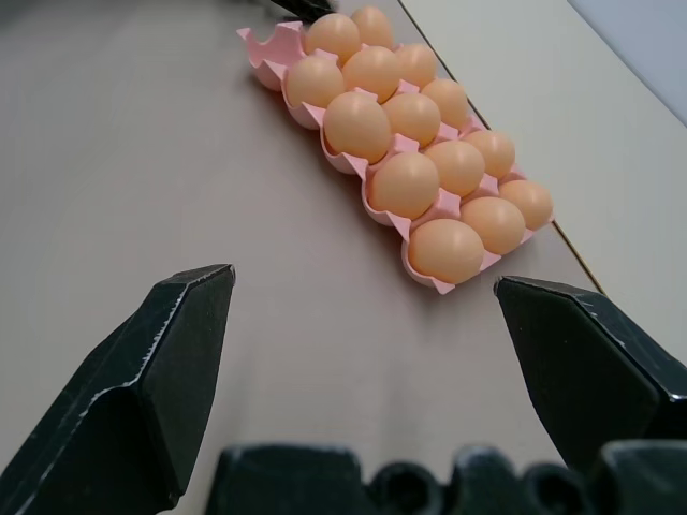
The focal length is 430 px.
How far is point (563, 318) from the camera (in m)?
0.076
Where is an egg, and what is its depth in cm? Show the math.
Position in the image: (444, 249)
Edges: (410, 238), (481, 261)
Size in the image = sqrt((481 - 410)**2 + (261 - 238)**2) = 75 px
Real size ~ 4.2 cm
Distance from the camera = focal length * real size / size in the image = 430 * 4.2 / 75 = 24.1 cm
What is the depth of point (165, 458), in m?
0.062
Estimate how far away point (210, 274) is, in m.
0.086
